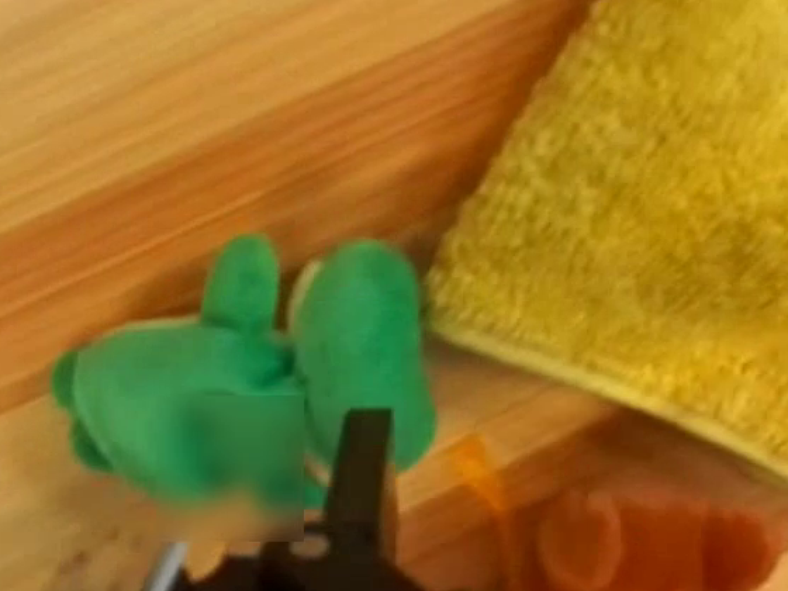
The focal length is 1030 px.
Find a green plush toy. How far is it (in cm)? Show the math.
Position in the image: (207, 398)
Opposite edges: (242, 237), (242, 490)
Apparent size = 490 - 237 = 253 px
Physical size ≈ 4.8 cm
Distance = focal length · physical size / apparent size = 1030 · 4.8 / 253 = 19.5 cm
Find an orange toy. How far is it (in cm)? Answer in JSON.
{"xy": [626, 563], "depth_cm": 21.1}
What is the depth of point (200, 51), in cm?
17.9
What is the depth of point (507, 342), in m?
0.195
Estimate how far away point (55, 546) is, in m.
0.209
